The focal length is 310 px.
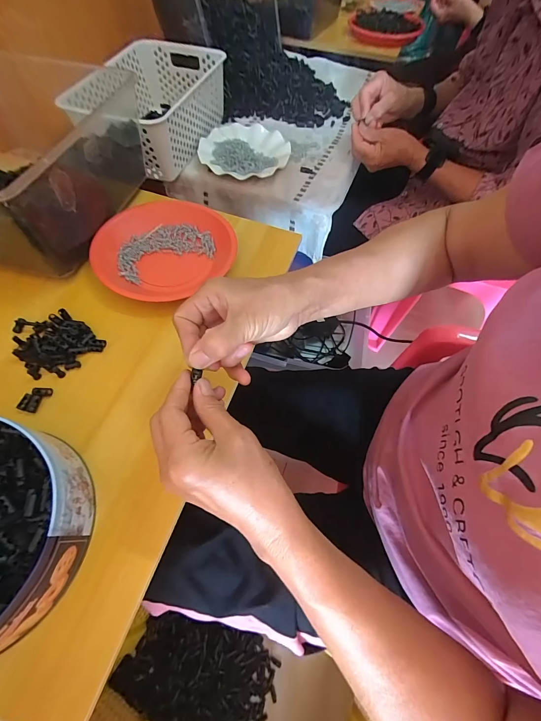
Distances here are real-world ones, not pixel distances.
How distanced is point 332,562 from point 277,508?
0.188ft

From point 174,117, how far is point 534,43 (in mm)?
563

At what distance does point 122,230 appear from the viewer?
46.5cm

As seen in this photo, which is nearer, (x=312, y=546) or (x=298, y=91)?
(x=312, y=546)

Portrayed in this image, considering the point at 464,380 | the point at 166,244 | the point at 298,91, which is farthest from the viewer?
the point at 298,91

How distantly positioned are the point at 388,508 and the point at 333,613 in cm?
17.9

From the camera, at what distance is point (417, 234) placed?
0.332 meters

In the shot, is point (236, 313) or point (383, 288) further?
point (383, 288)

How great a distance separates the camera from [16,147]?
0.567m

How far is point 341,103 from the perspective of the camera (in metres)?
0.771

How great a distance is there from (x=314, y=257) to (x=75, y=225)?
1.408ft

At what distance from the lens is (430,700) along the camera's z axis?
0.637 ft

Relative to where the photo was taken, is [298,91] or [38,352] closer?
[38,352]

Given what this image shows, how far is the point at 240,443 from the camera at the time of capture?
0.749ft

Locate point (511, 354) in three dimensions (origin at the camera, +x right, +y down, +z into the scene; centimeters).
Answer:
(15.8, -0.4, 20.5)

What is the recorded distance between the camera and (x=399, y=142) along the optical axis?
1.925 feet

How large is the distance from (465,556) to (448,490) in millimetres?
42

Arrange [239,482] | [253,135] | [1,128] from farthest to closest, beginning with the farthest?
[253,135]
[1,128]
[239,482]

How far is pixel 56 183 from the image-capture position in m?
0.354

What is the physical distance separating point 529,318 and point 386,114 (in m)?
0.634

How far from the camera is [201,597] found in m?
0.312

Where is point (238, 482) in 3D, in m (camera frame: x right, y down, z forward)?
(-0.022, 0.084, 0.215)

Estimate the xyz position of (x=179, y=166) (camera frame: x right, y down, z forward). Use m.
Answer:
(-0.178, -0.380, 0.613)
